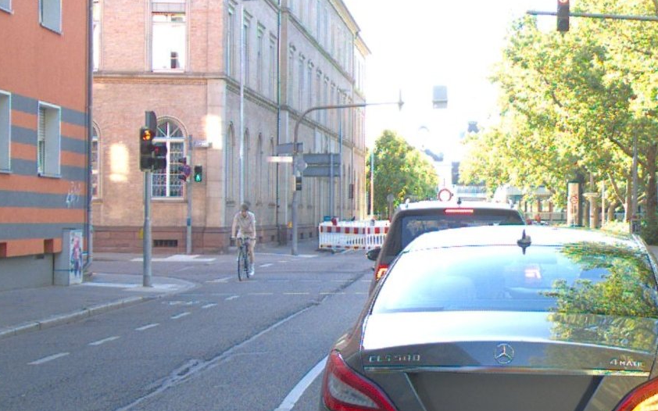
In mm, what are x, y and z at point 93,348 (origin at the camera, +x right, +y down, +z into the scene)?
(-2707, 1596, 15217)

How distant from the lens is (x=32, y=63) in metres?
24.8

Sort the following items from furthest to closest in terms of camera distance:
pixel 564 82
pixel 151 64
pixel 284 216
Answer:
pixel 564 82 → pixel 284 216 → pixel 151 64

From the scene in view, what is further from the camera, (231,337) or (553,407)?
(231,337)

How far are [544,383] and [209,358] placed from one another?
9313 mm

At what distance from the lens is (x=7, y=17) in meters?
23.5

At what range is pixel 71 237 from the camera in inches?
1048

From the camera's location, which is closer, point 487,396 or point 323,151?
point 487,396

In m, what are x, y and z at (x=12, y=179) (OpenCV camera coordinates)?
(-5.62, -0.45, 23.71)

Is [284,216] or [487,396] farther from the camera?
[284,216]

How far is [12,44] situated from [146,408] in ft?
47.6

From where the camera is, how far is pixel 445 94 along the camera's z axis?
47.8 meters

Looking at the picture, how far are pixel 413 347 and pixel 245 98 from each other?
4436 cm

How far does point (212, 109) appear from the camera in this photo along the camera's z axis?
45.1 m

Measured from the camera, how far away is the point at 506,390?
5.06m

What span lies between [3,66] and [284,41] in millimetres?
34605

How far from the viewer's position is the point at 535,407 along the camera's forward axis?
5.11m

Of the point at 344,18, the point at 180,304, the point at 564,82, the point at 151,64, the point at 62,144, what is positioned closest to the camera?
the point at 180,304

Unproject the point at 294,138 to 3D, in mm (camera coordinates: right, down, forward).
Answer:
(-1597, -2996, 59939)

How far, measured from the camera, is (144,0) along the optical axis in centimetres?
4546

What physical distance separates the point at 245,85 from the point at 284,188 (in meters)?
8.01

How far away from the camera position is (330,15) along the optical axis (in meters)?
73.9

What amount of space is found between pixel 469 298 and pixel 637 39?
45.4 metres
